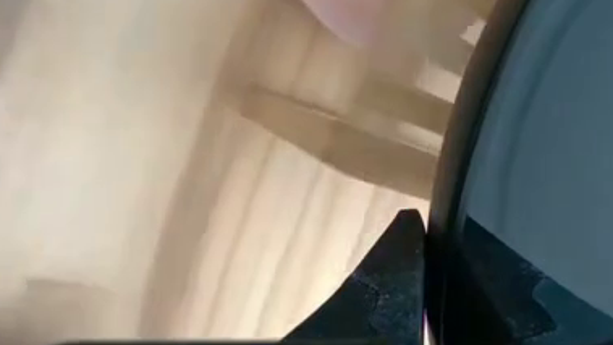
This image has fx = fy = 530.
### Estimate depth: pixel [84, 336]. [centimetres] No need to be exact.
36 centimetres.

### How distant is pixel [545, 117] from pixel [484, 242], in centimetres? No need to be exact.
4 centimetres.

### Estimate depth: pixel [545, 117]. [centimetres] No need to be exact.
11 centimetres.

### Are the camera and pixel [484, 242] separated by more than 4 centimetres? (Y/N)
Y.

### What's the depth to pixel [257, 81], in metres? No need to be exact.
0.36 metres.

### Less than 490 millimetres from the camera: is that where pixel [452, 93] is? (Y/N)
Y.

